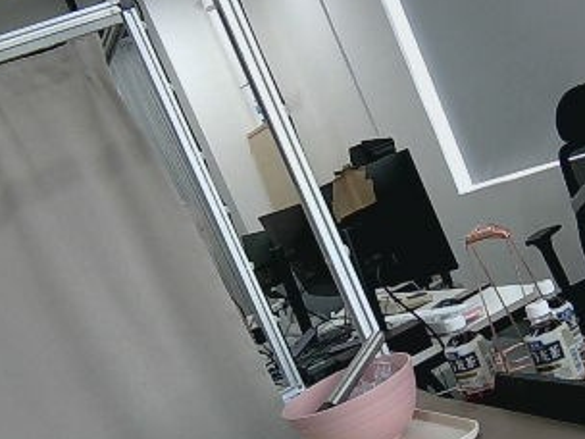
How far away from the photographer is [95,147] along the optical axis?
5.541 feet

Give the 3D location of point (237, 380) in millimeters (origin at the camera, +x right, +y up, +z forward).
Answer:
(-102, -299, 1659)

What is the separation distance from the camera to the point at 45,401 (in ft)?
5.19

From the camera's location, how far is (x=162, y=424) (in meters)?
1.61

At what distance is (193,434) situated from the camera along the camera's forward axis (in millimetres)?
1625

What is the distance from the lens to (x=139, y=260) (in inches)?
65.36

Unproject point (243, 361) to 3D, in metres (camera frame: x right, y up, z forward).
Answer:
(-0.091, -0.264, 1.665)

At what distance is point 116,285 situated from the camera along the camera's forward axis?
163.8cm

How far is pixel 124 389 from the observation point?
63.17 inches

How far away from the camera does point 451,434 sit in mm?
1207

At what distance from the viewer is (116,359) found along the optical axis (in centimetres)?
160.9
